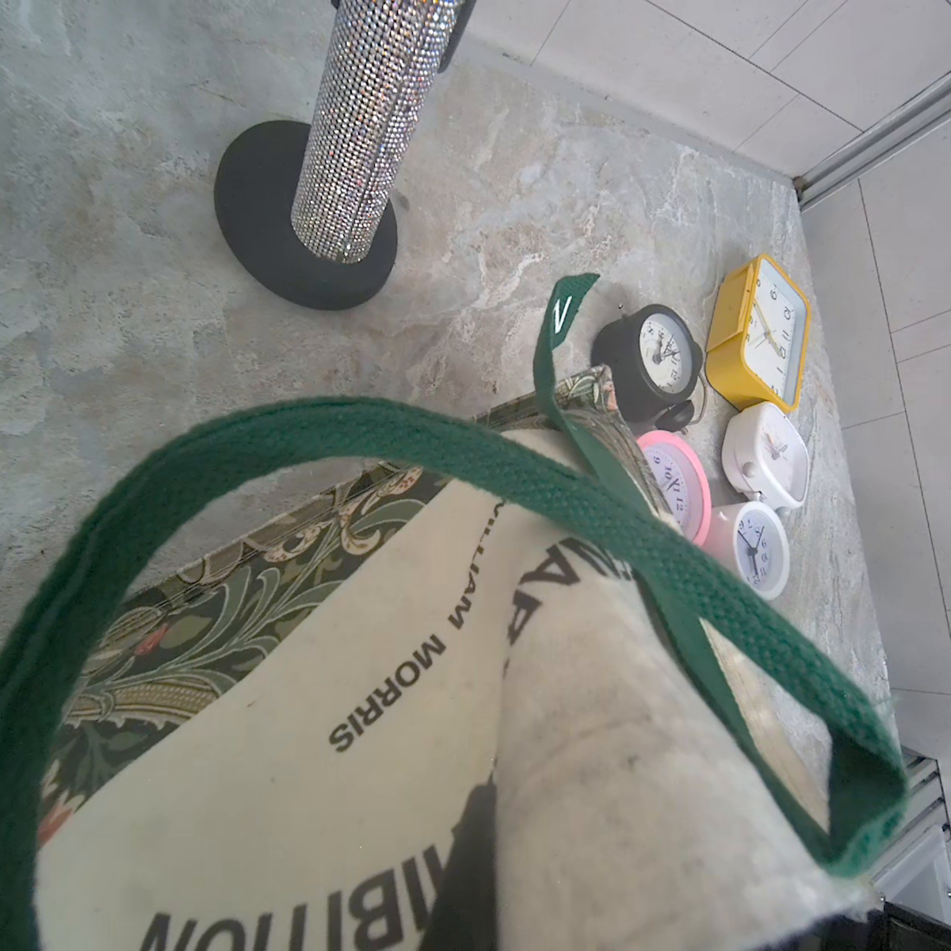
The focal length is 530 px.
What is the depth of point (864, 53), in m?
0.526
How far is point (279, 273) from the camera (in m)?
0.323
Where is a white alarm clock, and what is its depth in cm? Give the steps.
Position in the image: (763, 447)
Opposite edges: (738, 414), (794, 508)
Apparent span = √((794 - 738)² + (508 - 414)²) = 109 px
Physical span ≈ 10.3 cm
Depth = focal length × physical span / apparent span = 530 × 10.3 / 109 = 50.1 cm
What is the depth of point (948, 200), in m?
0.611
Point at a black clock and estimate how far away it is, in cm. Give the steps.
Position in the image: (647, 348)
Opposite edges: (625, 317), (685, 424)
Apparent span = √((685 - 625)² + (424 - 317)²) = 123 px
Physical span ≈ 11.0 cm
Depth = focal length × physical span / apparent span = 530 × 11.0 / 123 = 47.4 cm
